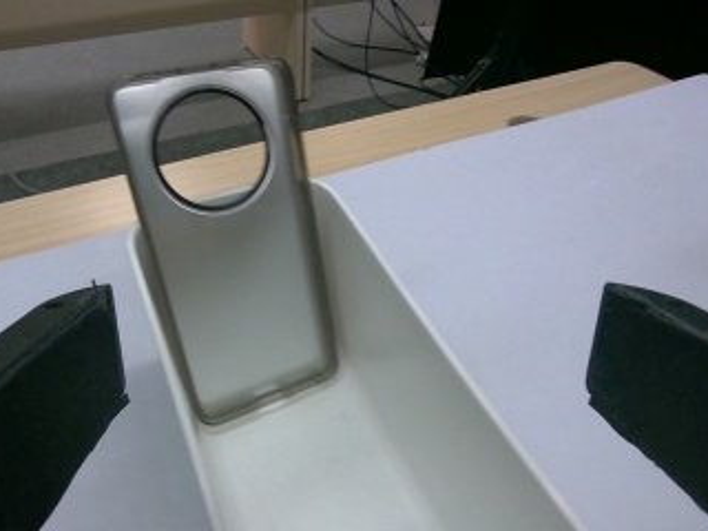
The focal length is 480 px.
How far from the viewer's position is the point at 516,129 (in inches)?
18.81

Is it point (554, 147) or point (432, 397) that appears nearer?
point (432, 397)

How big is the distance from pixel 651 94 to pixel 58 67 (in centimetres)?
217.1

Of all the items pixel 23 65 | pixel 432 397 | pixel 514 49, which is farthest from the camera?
pixel 23 65

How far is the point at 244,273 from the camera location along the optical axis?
23.0cm

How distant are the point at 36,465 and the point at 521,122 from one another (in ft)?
1.796

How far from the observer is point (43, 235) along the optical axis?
35.8 cm

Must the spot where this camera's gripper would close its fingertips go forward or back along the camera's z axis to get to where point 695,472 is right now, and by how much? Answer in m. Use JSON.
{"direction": "back", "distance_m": 0.038}

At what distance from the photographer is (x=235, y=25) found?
2.317 m

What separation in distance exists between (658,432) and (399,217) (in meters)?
0.299

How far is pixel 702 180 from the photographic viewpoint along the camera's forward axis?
0.443m

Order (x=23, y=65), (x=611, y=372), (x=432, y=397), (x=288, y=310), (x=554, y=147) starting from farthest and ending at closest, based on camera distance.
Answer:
(x=23, y=65), (x=554, y=147), (x=288, y=310), (x=432, y=397), (x=611, y=372)

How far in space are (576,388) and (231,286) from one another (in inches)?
8.01

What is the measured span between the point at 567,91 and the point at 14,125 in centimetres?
180.4

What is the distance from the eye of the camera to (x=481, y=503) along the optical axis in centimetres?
18.2

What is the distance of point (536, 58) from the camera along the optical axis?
1427 mm

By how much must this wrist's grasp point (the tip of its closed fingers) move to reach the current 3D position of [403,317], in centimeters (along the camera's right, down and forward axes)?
(1.9, 1.3, 8.0)

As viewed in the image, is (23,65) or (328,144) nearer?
(328,144)

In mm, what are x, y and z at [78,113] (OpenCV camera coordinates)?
(-1013, -558, 1682)

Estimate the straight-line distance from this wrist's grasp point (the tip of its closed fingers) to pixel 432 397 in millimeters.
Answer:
94

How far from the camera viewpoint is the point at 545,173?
0.431 meters

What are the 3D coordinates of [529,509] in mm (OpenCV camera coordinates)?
(55, 77, 155)

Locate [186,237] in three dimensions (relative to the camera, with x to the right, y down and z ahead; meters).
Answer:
(-0.076, -0.012, 0.212)

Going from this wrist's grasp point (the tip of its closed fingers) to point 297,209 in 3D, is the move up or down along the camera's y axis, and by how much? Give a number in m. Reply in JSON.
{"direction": "up", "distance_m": 0.035}

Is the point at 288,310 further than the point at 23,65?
No

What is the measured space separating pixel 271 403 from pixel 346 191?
195mm

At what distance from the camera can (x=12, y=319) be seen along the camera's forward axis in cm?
27.6
